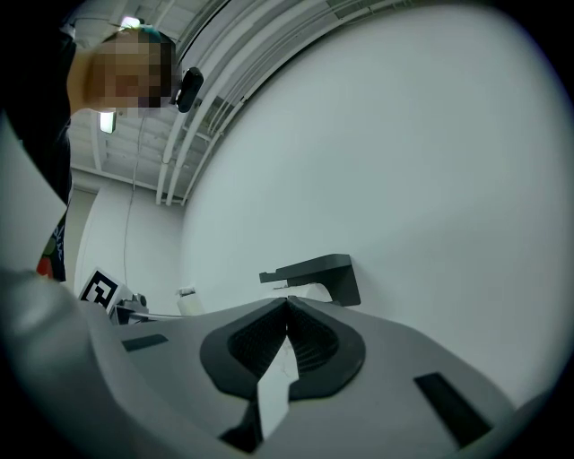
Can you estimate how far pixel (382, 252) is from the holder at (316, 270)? 13.2 centimeters
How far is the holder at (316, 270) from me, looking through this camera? 19.4 centimeters
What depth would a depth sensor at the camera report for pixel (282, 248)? 37.5 centimeters
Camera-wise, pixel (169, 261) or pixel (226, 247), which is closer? pixel (226, 247)
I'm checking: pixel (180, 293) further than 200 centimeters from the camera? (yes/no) no
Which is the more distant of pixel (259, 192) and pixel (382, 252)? pixel (259, 192)
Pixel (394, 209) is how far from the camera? 21.1 centimeters
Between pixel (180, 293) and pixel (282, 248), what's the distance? 101.6 centimeters
